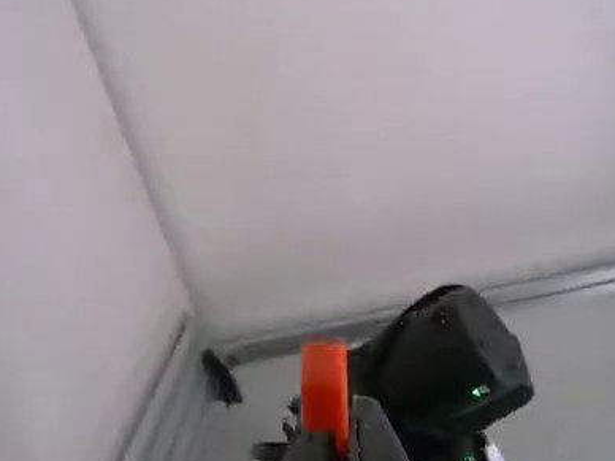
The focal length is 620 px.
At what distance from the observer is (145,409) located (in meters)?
0.83

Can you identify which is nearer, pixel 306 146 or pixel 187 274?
pixel 306 146

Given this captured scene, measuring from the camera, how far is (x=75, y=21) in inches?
35.40

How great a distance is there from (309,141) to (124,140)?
289mm

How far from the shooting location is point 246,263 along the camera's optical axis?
1049 millimetres

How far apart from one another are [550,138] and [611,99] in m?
0.10

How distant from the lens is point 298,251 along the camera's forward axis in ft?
3.38

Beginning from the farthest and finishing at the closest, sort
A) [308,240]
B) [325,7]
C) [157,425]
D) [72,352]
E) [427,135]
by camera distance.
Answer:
[308,240]
[427,135]
[325,7]
[157,425]
[72,352]

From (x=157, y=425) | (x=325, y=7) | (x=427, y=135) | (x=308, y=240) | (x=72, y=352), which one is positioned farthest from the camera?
(x=308, y=240)

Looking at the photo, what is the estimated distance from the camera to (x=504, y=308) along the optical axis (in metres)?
1.00

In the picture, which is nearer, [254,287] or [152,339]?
[152,339]

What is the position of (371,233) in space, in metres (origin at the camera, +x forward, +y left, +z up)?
(1.004, -0.105, -0.005)

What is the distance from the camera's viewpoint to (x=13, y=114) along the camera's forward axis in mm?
713

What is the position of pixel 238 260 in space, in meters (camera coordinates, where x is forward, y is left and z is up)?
(1.048, 0.114, -0.050)

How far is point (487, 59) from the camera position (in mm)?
874

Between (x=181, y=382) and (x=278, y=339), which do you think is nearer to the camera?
(x=181, y=382)

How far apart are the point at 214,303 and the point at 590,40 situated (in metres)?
0.73

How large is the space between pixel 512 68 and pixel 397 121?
0.18 m

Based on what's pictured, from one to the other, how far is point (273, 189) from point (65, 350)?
0.41m

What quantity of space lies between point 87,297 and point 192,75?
0.36m

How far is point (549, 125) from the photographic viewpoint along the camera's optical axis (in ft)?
2.96

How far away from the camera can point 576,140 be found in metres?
0.91

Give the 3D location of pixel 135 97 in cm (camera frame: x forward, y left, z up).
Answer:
(95.6, 26.3, 20.4)
